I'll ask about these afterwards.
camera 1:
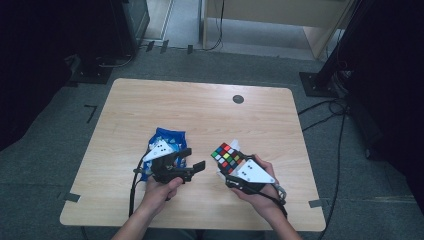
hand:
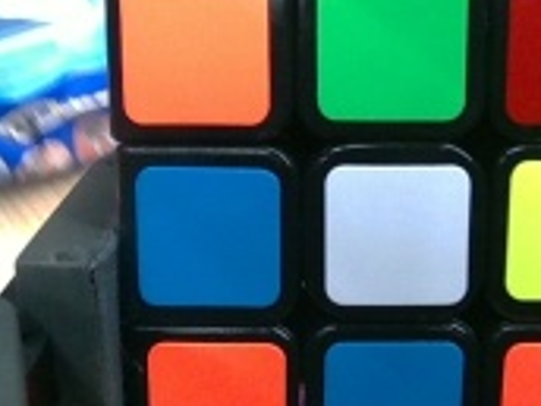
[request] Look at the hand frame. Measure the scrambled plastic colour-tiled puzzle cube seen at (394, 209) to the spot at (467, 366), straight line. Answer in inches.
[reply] approx 0.8 inches
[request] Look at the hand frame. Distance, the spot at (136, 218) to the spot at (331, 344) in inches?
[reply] roughly 1.0 inches
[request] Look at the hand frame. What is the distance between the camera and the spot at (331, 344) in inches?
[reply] 3.1 inches.
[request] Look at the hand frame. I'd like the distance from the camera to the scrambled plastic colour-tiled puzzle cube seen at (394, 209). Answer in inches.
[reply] Approximately 2.9 inches.
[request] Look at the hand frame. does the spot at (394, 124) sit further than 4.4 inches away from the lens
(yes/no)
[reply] no
